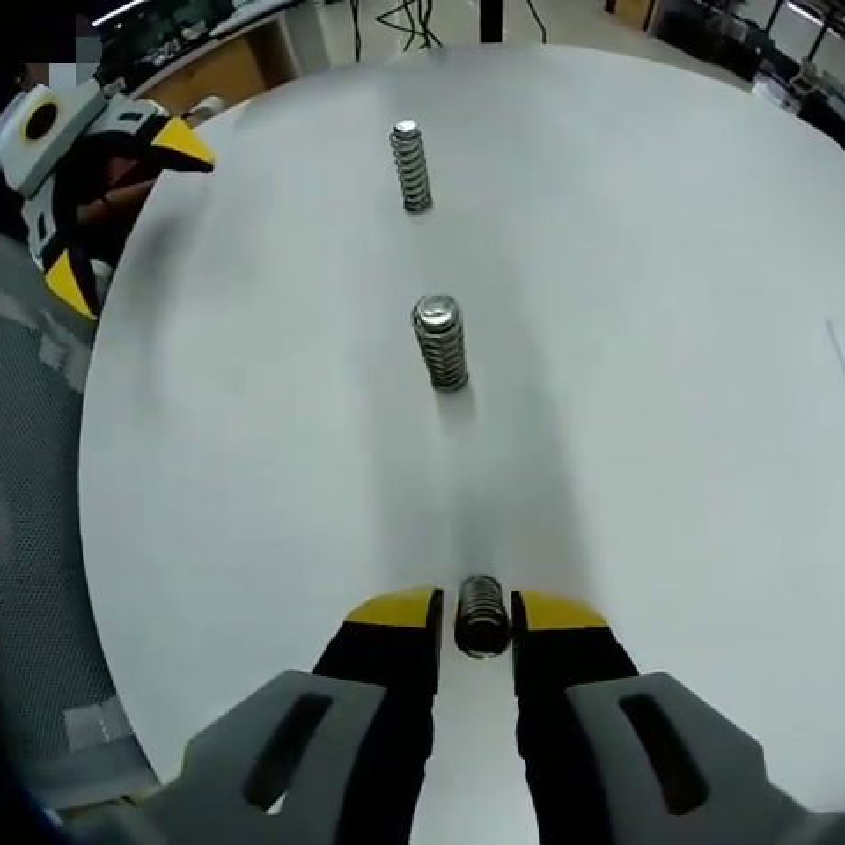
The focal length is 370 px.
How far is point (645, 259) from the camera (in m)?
0.18
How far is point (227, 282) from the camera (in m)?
0.18
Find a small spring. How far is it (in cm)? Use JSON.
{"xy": [437, 315], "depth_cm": 10.6}
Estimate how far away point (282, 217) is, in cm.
19.2
